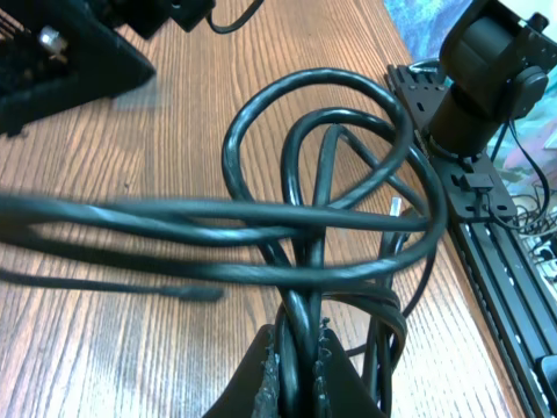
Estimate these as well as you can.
How far is pixel (51,267) from me, looking through this camera? [centimetres] Format: JSON -> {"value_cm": 31}
Is the distance from the camera to pixel (433,377) smaller than the distance from the camera to pixel (186,194)? Format: JSON -> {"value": true}
does the camera sit more than 4 cm from pixel (312,224)
Format: JSON -> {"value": true}
What's the z-distance of pixel (544,323) from the camera? [centimetres] Format: JSON -> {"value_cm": 30}
what depth is pixel (449,155) at
[centimetres] Format: JSON -> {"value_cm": 37}
Estimate how far from the lens pixel (521,322) is. [centimetres] Format: JSON -> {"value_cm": 30}
